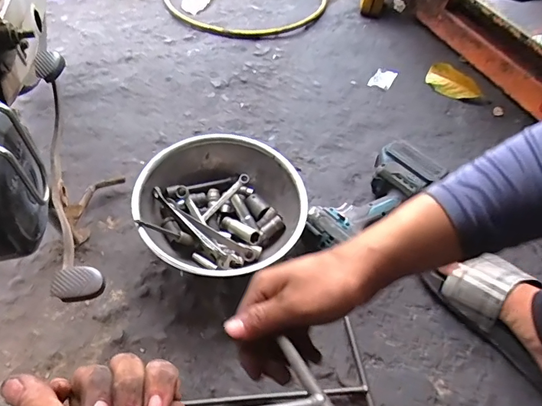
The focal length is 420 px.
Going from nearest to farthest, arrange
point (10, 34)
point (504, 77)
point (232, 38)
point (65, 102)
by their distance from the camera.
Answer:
1. point (10, 34)
2. point (65, 102)
3. point (504, 77)
4. point (232, 38)

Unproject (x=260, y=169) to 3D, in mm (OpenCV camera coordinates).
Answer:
(-21, -59, 738)

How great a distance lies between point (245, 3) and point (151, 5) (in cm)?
27.4

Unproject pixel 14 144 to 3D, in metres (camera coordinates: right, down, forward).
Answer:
(-0.210, -0.048, 0.317)

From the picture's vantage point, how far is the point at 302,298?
314 mm

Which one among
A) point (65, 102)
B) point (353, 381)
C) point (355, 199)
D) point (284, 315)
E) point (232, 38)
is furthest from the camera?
point (232, 38)

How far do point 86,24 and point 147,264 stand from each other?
2.611 ft

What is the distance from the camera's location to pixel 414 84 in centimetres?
99.0

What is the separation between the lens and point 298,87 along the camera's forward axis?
3.157ft

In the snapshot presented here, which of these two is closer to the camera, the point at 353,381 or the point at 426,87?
the point at 353,381

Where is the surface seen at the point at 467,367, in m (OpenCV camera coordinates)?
(0.264, 0.224, 0.605)

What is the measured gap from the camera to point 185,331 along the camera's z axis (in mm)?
597

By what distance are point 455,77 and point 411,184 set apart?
394 millimetres

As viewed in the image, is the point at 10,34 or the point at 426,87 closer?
the point at 10,34

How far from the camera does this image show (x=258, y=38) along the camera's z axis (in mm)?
1072

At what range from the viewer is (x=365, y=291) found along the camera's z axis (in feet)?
1.069

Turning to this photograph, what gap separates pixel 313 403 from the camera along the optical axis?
23.6 cm

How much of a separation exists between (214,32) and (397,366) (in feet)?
2.877

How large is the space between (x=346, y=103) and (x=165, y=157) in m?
0.445

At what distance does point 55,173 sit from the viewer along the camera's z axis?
0.402 meters

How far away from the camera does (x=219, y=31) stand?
3.520 feet

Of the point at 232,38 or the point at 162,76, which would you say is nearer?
the point at 162,76

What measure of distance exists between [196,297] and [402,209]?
0.390 m
